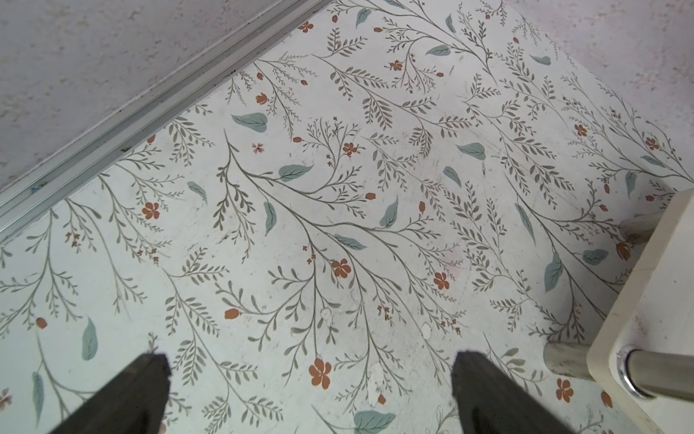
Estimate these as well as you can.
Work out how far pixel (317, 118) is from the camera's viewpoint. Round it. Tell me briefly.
Somewhere near 30 cm.
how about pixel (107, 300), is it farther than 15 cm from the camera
Yes
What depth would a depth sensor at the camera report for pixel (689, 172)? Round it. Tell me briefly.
I'd estimate 39 cm.
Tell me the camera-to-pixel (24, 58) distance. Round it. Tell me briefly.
I'd estimate 20 cm.
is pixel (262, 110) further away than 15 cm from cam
Yes
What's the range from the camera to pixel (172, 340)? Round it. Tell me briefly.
That's 23 cm.
